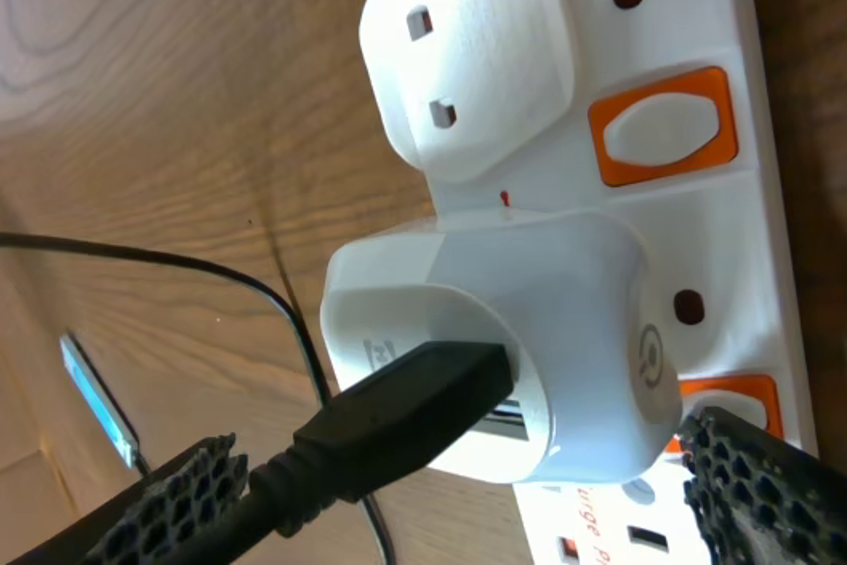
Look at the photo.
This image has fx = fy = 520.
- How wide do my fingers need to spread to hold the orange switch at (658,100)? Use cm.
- 1.5 cm
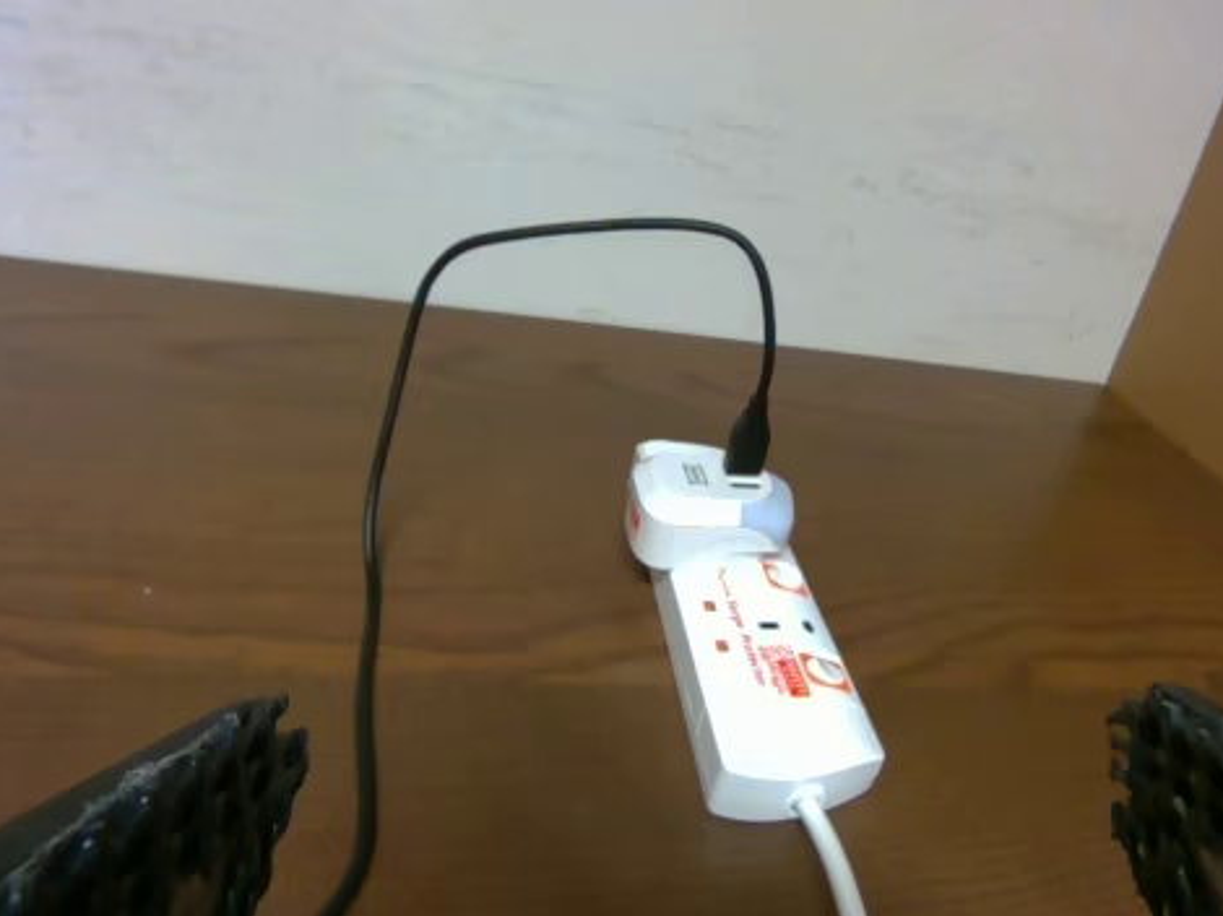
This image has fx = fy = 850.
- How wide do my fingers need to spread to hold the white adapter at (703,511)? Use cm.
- 6.8 cm
